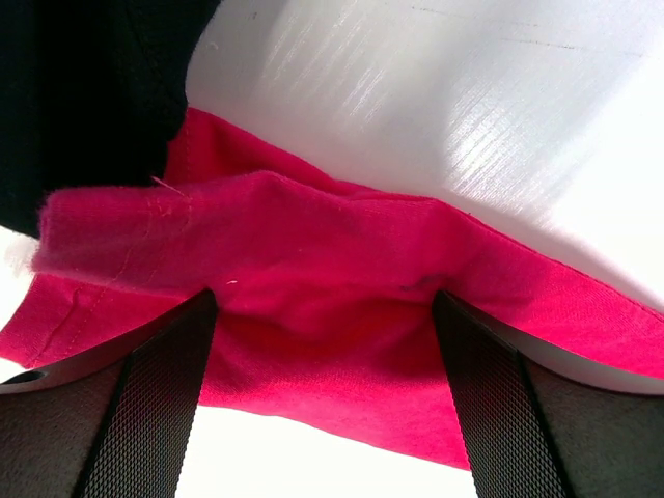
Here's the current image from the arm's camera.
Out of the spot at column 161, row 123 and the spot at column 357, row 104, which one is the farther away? The spot at column 357, row 104
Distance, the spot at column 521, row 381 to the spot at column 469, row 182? ~6.2 cm
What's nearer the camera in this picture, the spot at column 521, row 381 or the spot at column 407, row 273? The spot at column 521, row 381
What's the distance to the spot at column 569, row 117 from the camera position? ~11.2 cm
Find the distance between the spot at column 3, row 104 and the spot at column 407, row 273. ~10.3 cm
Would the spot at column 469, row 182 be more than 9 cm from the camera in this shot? Yep
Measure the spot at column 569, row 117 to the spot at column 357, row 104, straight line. ~5.9 cm
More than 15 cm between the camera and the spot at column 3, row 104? Nope
